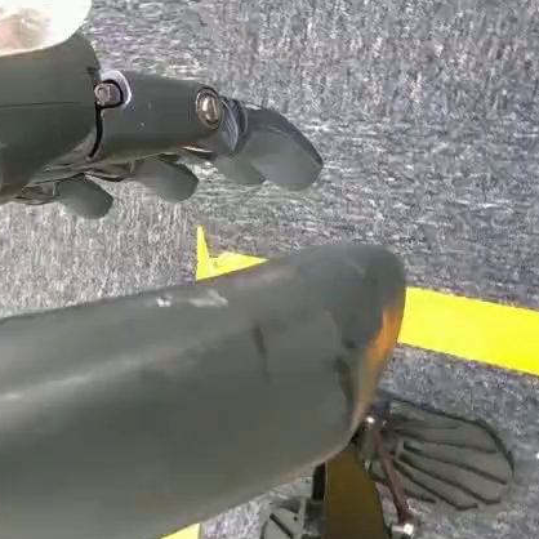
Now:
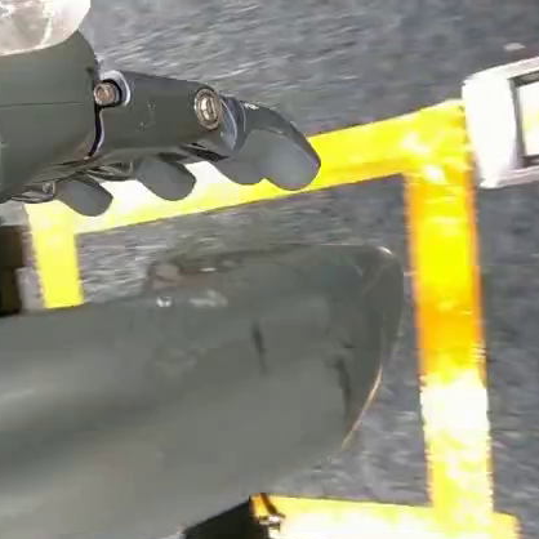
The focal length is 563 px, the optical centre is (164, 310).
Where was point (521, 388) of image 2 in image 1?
out of view
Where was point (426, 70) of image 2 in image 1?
out of view
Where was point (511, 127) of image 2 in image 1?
out of view
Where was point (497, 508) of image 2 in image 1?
out of view
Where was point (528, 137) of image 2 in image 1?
out of view
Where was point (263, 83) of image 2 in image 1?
[533, 232]
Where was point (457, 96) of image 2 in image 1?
out of view
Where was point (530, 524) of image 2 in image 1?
out of view
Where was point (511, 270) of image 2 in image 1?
out of view
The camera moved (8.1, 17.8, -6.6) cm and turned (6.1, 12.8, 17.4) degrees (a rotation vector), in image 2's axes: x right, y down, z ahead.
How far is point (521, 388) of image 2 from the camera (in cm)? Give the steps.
Same point in image 1: out of view, so can't triangulate
Depth by eye: about 62.2 cm
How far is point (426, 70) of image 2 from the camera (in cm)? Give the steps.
Same point in image 1: out of view, so can't triangulate
Depth by eye: about 61.6 cm
